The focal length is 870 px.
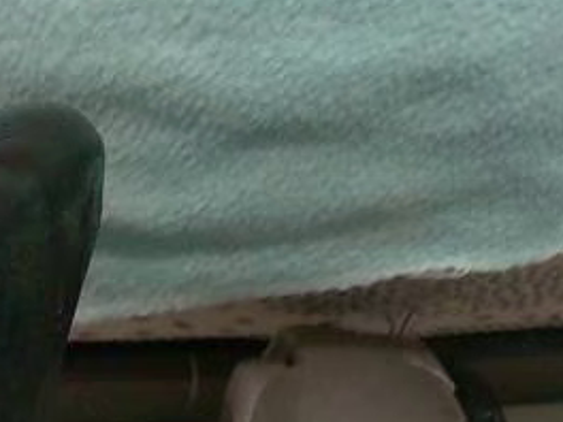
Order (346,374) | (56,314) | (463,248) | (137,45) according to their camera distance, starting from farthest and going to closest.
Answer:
(346,374), (463,248), (137,45), (56,314)

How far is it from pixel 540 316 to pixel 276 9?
0.672ft

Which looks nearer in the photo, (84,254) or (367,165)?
(84,254)

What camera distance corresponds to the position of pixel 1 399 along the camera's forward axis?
0.077 metres

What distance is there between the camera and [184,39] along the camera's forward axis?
6.07 inches

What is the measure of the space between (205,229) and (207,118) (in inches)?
0.91

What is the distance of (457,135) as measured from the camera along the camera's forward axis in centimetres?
16.5

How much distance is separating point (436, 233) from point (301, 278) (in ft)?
0.098

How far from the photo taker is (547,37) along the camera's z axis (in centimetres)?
16.2

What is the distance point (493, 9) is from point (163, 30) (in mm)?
62

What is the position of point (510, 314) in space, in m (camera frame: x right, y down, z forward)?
(0.083, 0.037, 0.316)

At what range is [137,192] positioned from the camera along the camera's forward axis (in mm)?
162

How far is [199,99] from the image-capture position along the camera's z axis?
15.5 cm

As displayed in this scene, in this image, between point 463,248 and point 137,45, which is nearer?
point 137,45

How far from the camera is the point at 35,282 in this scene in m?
0.081

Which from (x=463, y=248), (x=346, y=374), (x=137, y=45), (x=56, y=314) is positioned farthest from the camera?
(x=346, y=374)

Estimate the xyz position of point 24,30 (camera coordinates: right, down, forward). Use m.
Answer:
(-0.045, -0.032, 0.152)

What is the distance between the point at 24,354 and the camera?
0.081 meters

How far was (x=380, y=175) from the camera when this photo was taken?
16.7 centimetres

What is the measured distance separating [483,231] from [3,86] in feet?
0.316

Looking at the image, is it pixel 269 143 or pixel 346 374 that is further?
pixel 346 374

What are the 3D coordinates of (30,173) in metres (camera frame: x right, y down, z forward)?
(-0.023, -0.004, 0.081)
